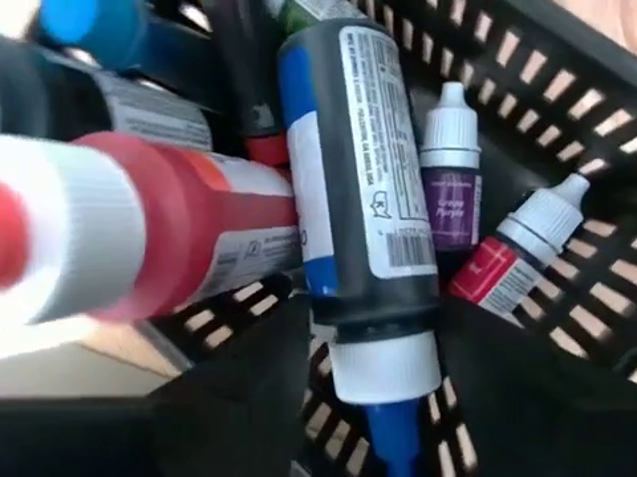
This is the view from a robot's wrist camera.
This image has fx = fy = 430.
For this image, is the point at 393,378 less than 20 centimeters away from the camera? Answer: Yes
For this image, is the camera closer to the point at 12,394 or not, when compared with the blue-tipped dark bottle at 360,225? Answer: No
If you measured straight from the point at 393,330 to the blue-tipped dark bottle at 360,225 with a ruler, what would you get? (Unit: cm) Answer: About 2.5 centimeters, straight-line.
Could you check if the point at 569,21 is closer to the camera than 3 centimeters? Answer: No
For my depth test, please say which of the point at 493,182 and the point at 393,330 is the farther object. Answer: That would be the point at 493,182.
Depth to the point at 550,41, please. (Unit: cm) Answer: 8.4 centimeters or so.
